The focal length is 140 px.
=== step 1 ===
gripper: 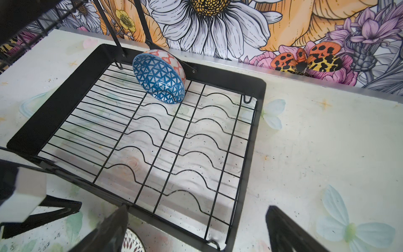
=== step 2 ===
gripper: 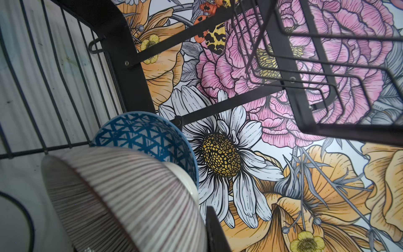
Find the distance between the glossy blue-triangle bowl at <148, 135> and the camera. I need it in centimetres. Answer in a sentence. The camera sees the glossy blue-triangle bowl at <148, 135> at a depth of 17.2 cm.
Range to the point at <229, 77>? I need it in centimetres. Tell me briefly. The point at <229, 77> sits 30.8 cm from the camera.
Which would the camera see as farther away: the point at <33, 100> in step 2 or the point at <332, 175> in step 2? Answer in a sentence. Of the pair the point at <33, 100> in step 2 and the point at <332, 175> in step 2, the one farther out is the point at <332, 175> in step 2.
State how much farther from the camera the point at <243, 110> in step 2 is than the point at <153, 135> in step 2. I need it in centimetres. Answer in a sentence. Compared with the point at <153, 135> in step 2, the point at <243, 110> in step 2 is farther from the lens by 13.4 cm.
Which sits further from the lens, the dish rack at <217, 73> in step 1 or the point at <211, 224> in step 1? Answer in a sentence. When the point at <211, 224> in step 1 and the dish rack at <217, 73> in step 1 are compared by camera distance, the farther is the dish rack at <217, 73> in step 1.
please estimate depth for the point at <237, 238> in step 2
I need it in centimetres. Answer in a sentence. The camera is separated from the point at <237, 238> in step 2 by 32.9 cm.
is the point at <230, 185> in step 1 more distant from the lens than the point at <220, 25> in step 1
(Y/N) N
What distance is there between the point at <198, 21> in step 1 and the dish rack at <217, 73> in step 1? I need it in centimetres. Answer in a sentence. The 3D distance between the point at <198, 21> in step 1 and the dish rack at <217, 73> in step 1 comes to 17.0 cm.
